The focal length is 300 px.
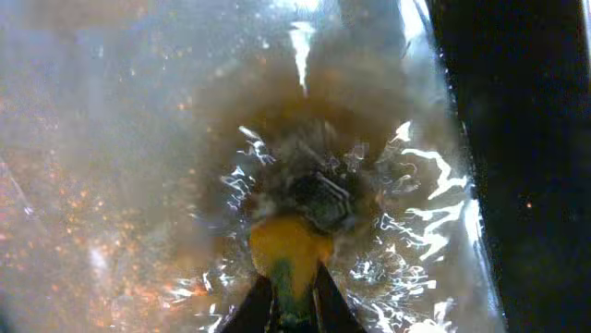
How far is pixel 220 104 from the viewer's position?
0.090m

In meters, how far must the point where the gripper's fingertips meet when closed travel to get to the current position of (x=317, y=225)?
0.018

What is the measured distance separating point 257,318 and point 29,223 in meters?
0.091

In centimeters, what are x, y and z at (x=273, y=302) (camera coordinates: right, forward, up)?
(-0.5, 7.5, -3.4)

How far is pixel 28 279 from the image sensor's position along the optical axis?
10.4 centimetres

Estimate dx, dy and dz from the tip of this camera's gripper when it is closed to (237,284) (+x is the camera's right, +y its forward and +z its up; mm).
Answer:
(-19, 10, -7)

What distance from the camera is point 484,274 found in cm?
10.0

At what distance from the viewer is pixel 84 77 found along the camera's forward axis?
0.088 meters

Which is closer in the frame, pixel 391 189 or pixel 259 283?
pixel 259 283

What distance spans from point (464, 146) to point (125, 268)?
0.118 m

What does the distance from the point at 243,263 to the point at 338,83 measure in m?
0.067

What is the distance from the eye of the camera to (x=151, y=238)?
10.1 centimetres

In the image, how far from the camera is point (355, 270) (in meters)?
0.103

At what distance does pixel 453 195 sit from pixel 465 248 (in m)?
0.019

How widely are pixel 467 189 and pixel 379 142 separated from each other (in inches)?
1.23

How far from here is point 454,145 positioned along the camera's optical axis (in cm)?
9.0

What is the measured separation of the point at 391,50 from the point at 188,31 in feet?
0.192

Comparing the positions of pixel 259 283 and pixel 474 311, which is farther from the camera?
pixel 474 311

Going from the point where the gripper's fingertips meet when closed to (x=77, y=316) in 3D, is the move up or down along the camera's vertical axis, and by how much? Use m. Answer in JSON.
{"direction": "down", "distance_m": 0.020}

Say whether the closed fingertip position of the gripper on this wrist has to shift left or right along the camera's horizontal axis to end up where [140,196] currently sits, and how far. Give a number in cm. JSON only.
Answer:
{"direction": "left", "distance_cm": 4.9}

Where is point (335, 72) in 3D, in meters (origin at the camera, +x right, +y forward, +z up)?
(0.013, 0.088, 0.027)

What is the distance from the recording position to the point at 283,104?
0.091m

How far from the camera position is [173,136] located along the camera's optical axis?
0.093 metres

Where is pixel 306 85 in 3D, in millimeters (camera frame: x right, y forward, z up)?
(4, 89, 24)
